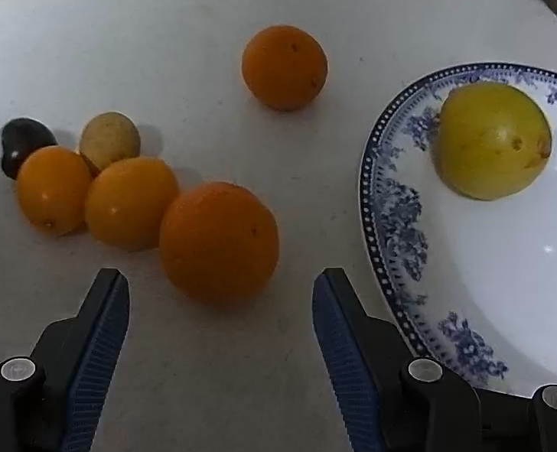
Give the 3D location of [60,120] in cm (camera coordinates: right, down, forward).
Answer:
(-10.6, -5.0, 20.9)

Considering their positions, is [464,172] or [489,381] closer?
[489,381]

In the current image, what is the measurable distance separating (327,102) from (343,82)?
1.9 centimetres

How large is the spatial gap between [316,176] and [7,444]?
0.161 meters

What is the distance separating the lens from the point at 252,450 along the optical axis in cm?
13.1

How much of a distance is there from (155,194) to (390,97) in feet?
0.449

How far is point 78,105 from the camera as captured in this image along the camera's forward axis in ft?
0.708

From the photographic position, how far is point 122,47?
24.6 cm

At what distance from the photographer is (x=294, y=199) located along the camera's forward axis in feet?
0.622

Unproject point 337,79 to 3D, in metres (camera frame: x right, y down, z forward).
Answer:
(0.032, -0.076, 0.239)

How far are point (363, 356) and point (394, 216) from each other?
9.9 cm

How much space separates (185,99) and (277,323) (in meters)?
0.123

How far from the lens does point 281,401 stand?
0.464 feet

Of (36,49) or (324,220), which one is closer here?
(324,220)

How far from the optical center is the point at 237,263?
0.458 ft

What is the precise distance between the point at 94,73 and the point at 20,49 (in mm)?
65

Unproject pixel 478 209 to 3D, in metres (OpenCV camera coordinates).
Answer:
(0.084, -0.005, 0.187)

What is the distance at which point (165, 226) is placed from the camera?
144 millimetres

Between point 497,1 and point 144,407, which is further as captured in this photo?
point 497,1

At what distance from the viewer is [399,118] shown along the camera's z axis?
0.204 metres

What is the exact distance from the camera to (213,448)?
13.1 cm

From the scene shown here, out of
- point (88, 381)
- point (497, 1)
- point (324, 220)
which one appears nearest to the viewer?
point (88, 381)

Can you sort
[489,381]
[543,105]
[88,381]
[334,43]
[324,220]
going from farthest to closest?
[334,43] → [543,105] → [324,220] → [489,381] → [88,381]
